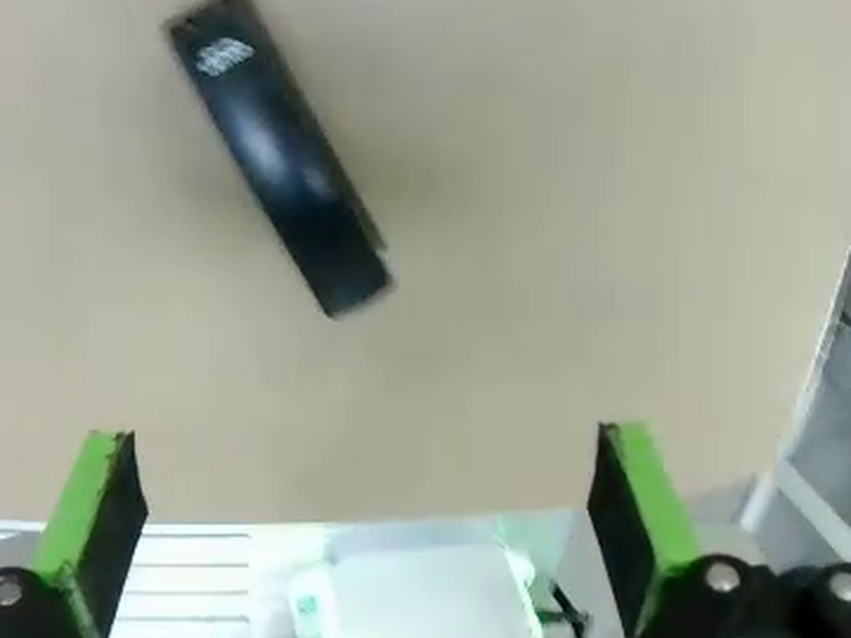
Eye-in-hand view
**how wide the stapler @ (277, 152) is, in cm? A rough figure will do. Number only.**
3

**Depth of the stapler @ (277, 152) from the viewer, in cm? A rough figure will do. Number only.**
27

